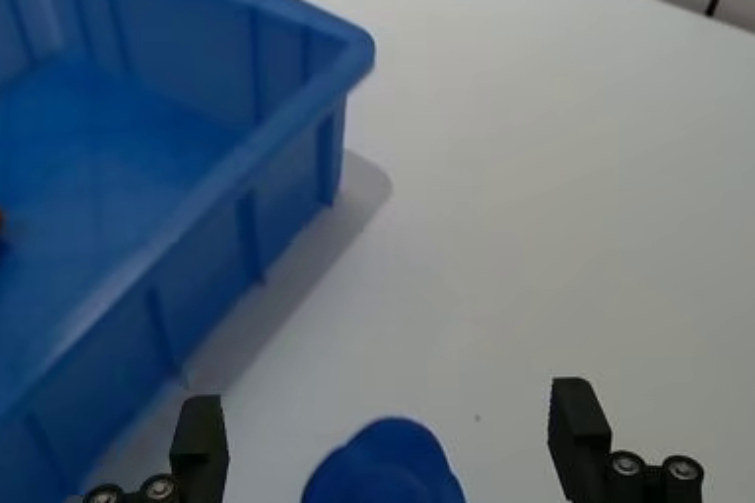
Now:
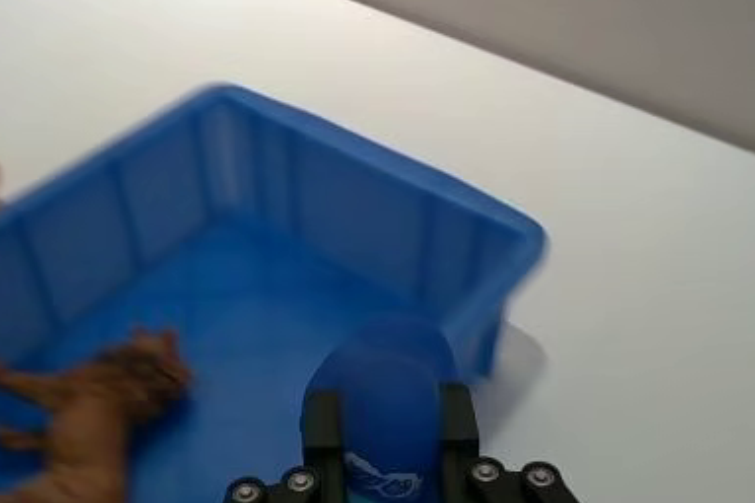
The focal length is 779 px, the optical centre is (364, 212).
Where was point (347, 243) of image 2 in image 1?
[179, 78]
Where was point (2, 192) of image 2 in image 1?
out of view
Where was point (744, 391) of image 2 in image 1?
[587, 206]
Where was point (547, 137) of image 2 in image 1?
out of view
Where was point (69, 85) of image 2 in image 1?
out of view
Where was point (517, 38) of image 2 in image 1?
out of view
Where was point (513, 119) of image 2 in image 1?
out of view
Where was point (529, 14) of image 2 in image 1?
out of view
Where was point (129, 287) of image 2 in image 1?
out of view
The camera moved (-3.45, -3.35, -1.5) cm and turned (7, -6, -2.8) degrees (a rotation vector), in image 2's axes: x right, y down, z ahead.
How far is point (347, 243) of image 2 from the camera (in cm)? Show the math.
Same point in image 1: (179, 78)
Lens distortion: small
Without the rotation = (179, 78) rotated by (-7, 6, 2.8) degrees = (270, 169)
Shift in x = 270 - 347 = -77 px
Pixels from centre = 270 - 364 = -94 px
Depth = (focal length · move right - pixels from centre · move ahead) / shift = (779 · (-3.45) - (-94) · (-1.5)) / (-77) = (-2687.55 - 141) / (-77) = -2828.55 / (-77) = 36.7 cm
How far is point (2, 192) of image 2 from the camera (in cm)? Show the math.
Same point in image 1: out of view, so can't triangulate
Depth ≈ 42.6 cm
